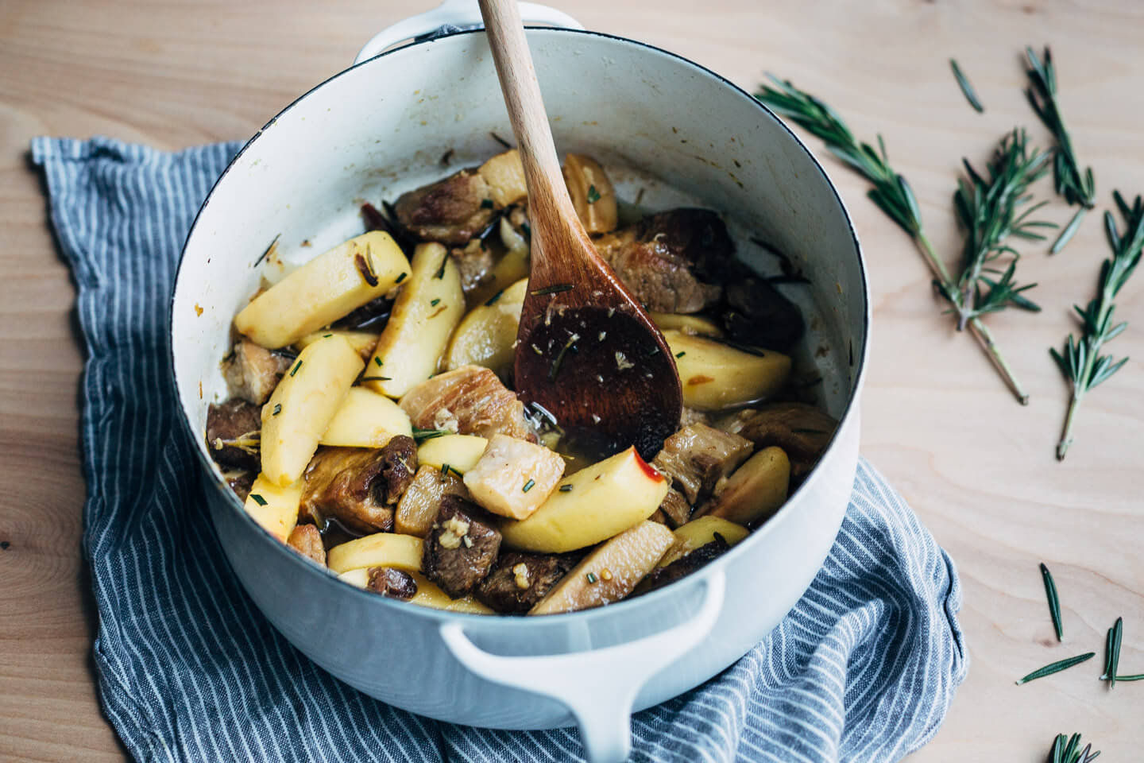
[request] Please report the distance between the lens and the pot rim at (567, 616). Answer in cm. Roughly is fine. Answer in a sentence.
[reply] By my estimate, the pot rim at (567, 616) is 42 cm from the camera.
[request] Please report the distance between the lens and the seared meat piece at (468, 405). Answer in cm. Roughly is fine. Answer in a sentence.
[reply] By my estimate, the seared meat piece at (468, 405) is 56 cm from the camera.
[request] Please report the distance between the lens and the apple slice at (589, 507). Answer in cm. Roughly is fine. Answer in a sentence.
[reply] By my estimate, the apple slice at (589, 507) is 51 cm from the camera.
